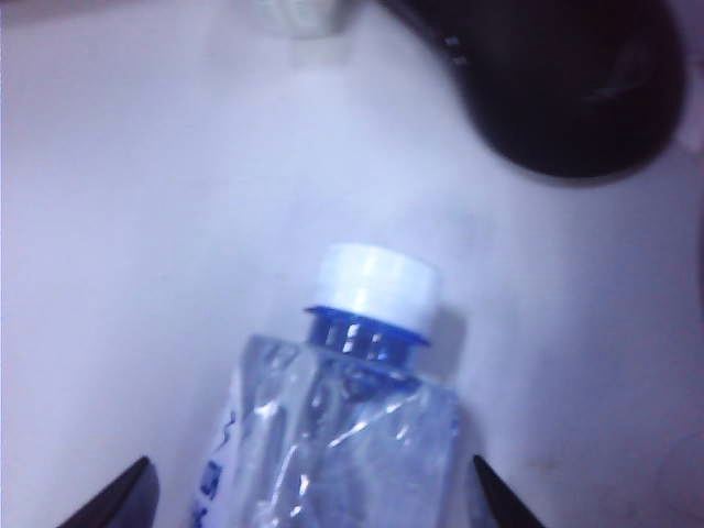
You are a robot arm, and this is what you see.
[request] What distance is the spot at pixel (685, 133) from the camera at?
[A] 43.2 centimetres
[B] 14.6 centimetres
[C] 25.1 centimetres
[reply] [B] 14.6 centimetres
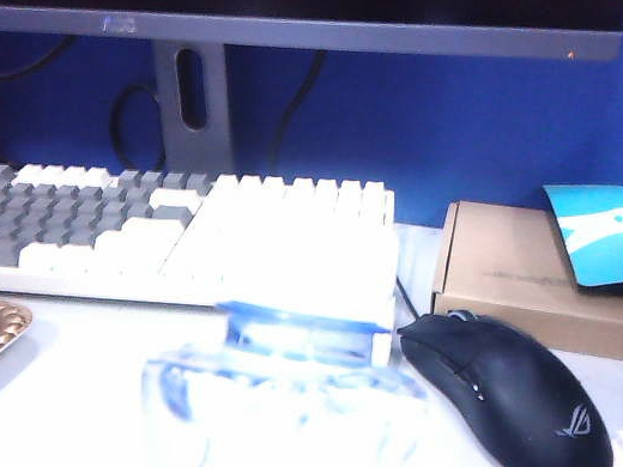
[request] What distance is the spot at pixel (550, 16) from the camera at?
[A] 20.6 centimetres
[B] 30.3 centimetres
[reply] [B] 30.3 centimetres
